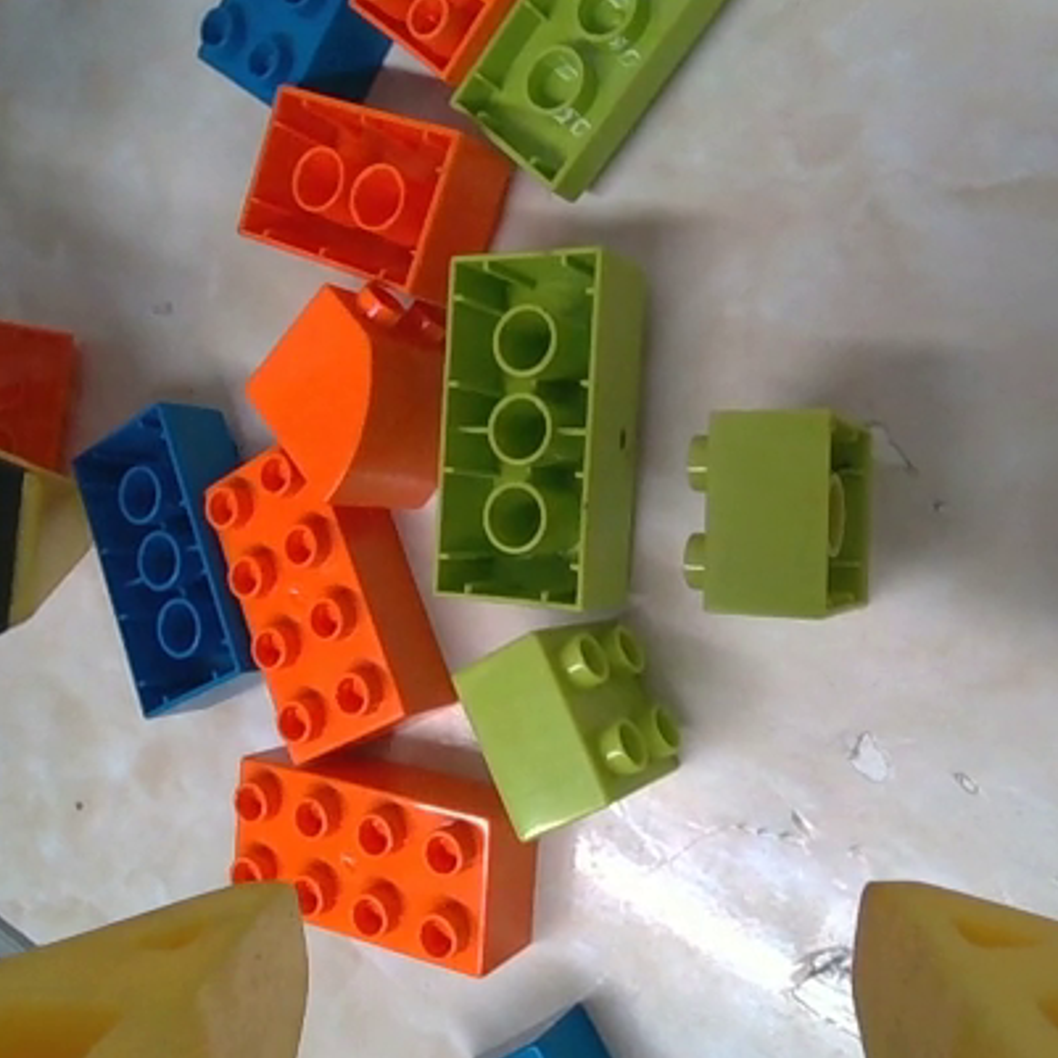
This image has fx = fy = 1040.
**Tell me if the long lime brick seen at (542,426) would slide into a 6cm opening without touching the sides. Reply YES or NO.**
YES.

**The long lime brick seen at (542,426): how long? In cm, please. Roughly is fine.**
6cm.

**The long lime brick seen at (542,426) — depth? In cm, please. Roughly is fine.**
20cm.

